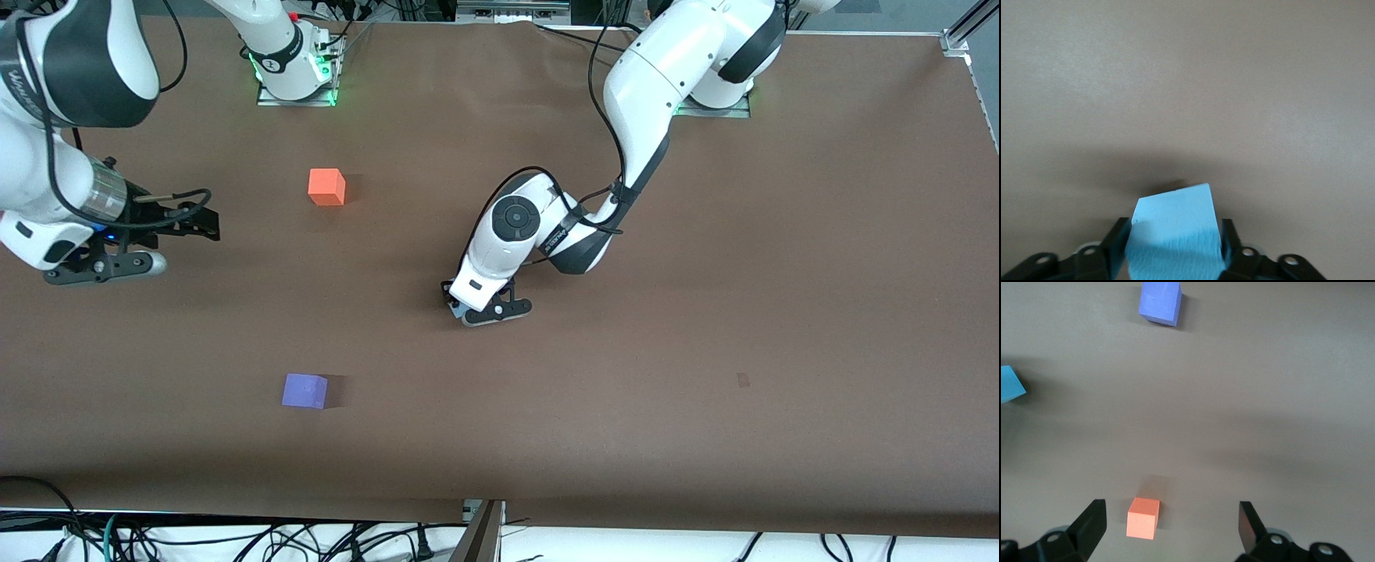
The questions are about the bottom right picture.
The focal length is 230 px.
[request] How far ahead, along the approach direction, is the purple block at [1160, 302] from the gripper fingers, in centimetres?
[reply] Around 23.9cm
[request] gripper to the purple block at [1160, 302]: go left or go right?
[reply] Left
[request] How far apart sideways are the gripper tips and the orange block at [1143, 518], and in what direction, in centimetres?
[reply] Left 8.6cm
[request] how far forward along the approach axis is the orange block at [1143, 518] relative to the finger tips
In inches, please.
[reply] Around 12.0in
